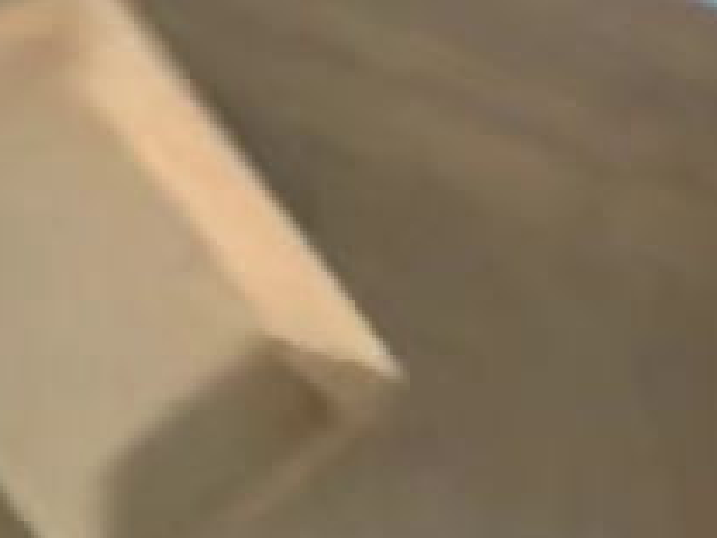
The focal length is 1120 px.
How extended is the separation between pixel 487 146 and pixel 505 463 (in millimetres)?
151

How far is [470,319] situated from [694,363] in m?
0.112

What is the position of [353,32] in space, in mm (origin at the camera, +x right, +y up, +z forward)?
(-5, 111, 550)

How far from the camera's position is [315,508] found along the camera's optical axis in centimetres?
48.5

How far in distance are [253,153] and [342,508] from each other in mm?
166

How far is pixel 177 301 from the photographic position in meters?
0.478

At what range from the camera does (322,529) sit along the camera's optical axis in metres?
0.483

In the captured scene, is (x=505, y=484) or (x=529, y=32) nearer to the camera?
(x=505, y=484)

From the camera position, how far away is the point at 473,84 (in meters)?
0.561

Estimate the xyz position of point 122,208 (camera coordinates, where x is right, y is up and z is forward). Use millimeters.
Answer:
(-102, 26, 474)

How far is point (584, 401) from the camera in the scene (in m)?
0.535

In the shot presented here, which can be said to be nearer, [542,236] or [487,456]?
[487,456]

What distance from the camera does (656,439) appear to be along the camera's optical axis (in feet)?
1.773

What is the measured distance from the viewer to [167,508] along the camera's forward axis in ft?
1.506

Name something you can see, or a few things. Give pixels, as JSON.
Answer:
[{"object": "box", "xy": [122, 267]}]

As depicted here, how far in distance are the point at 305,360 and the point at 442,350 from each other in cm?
6.6

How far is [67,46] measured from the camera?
46.9 cm

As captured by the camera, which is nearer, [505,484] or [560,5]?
[505,484]
